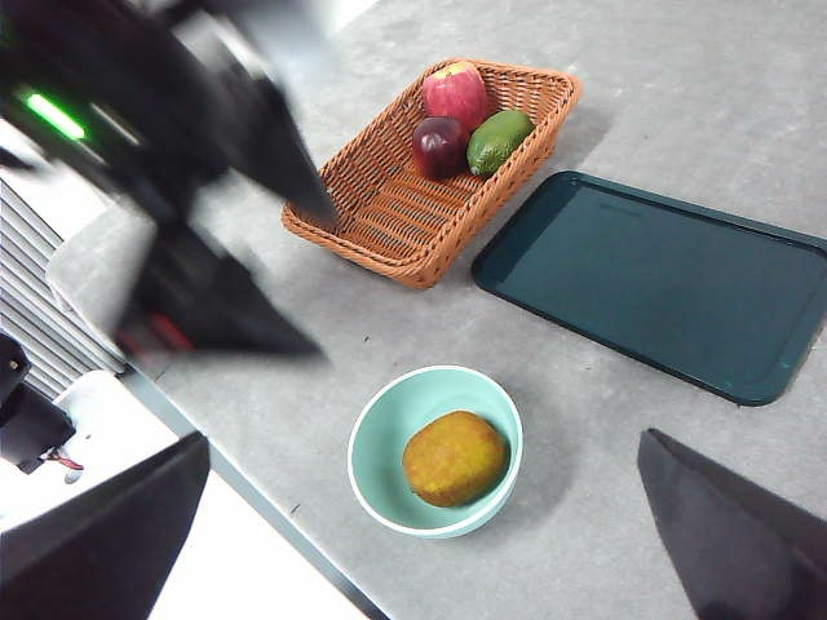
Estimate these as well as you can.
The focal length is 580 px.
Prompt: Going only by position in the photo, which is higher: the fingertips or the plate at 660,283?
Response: The plate at 660,283.

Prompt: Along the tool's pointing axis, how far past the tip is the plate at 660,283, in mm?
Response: 347 mm.

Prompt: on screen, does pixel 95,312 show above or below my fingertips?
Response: Above.

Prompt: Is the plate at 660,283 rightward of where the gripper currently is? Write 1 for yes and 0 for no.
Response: 1

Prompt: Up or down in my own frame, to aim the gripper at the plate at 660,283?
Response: Down.

